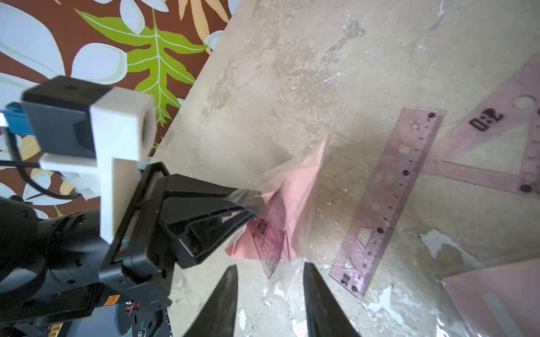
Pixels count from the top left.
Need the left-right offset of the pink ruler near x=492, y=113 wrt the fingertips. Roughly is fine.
16 cm right to line up with the pink ruler near x=492, y=113.
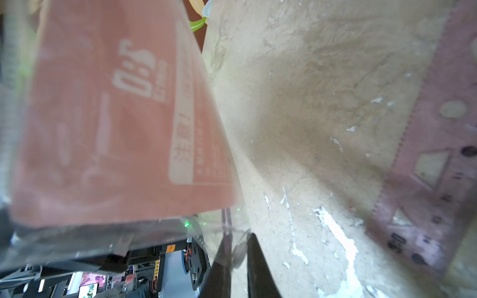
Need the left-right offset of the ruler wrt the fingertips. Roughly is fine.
9 cm right to line up with the ruler.
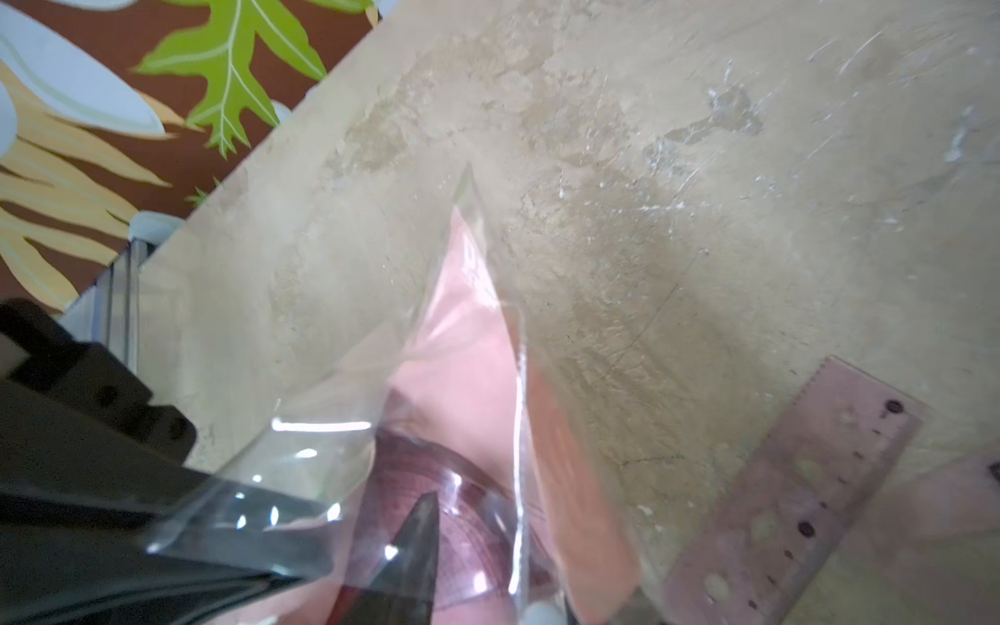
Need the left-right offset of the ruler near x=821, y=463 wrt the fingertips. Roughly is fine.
11 cm right to line up with the ruler.
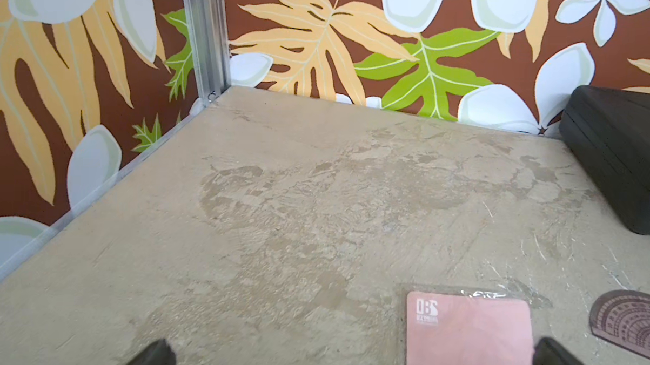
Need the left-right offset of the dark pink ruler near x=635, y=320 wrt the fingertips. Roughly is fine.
20 cm right to line up with the dark pink ruler near x=635, y=320.
